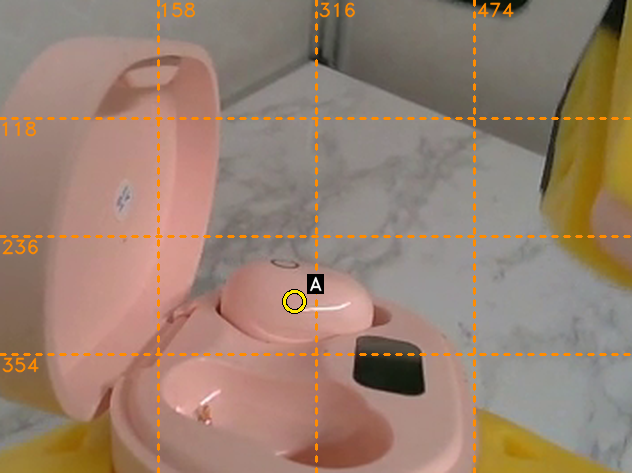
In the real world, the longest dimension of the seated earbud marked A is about 0.021 m.
